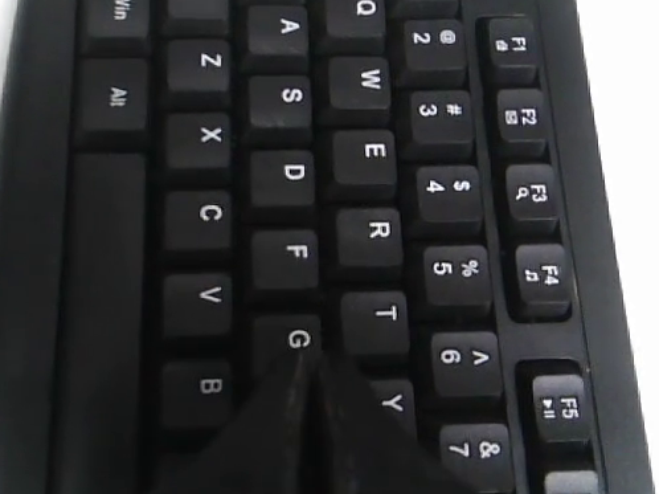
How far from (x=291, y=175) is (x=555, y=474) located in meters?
0.084

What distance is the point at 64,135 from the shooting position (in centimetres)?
15.1

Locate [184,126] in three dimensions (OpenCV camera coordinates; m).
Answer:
(-0.034, -0.028, 0.150)

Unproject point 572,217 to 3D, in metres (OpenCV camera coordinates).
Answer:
(0.056, -0.007, 0.154)

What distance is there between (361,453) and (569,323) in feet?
0.279

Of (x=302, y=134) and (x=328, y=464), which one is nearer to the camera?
(x=328, y=464)

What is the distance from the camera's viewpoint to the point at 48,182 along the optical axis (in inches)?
5.82

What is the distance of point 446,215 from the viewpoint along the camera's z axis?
149mm

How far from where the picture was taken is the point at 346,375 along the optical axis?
104 millimetres

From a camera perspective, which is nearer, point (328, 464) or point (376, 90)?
point (328, 464)

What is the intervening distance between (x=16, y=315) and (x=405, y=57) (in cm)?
10.7

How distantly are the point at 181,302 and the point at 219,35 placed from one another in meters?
0.067

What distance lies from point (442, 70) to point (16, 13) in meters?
0.108

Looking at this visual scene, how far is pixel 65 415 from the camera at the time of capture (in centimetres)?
13.3

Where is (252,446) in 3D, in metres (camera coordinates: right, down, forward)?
(-0.010, 0.025, 0.080)

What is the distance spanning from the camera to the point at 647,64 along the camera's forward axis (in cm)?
18.9

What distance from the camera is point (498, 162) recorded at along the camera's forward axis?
0.155 m

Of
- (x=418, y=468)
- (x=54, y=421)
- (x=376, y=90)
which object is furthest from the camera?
(x=376, y=90)

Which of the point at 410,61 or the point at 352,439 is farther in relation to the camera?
the point at 410,61

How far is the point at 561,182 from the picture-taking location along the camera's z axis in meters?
0.156

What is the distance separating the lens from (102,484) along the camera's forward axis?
0.130 metres

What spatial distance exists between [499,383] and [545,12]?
3.71 inches

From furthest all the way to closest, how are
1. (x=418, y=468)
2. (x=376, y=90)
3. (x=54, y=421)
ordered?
(x=376, y=90) → (x=54, y=421) → (x=418, y=468)
